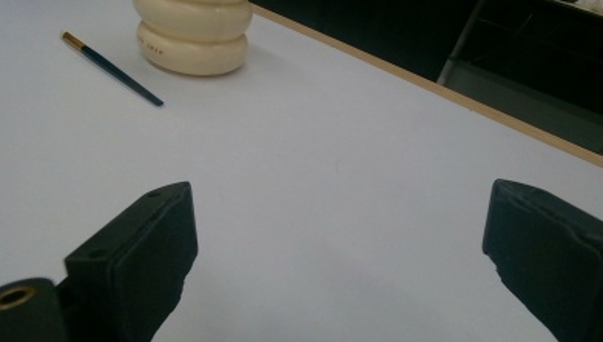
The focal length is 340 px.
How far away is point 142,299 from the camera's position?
2.64 inches

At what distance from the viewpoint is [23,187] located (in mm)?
185

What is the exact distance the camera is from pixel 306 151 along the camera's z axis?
0.261 m

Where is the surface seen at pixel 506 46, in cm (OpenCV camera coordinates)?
(95.3, -57.6, 152.3)

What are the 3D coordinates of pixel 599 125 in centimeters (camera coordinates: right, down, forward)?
(130.3, -19.9, 142.1)

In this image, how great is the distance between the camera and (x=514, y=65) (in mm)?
1548

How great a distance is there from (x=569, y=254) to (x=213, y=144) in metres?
0.219

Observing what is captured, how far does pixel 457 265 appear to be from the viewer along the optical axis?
0.204m

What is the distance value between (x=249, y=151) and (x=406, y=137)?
15.1 cm

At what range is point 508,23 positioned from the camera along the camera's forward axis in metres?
1.459

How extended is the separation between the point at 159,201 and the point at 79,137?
18.0 centimetres

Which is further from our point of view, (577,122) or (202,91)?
(577,122)

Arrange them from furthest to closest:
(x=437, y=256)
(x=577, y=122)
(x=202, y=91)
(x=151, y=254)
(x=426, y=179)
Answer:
(x=577, y=122), (x=202, y=91), (x=426, y=179), (x=437, y=256), (x=151, y=254)

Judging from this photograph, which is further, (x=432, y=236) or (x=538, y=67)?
(x=538, y=67)

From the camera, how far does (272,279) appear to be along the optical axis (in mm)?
172

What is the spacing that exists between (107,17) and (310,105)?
0.854 ft

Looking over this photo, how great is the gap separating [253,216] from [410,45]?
1945 mm

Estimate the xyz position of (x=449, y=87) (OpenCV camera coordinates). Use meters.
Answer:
(0.739, -0.419, 1.650)

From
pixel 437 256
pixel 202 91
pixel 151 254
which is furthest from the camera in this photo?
pixel 202 91

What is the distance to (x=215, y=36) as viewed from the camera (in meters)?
0.295

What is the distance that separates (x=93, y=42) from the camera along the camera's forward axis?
13.01 inches

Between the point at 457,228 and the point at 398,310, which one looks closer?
the point at 398,310

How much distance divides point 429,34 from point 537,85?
578 millimetres
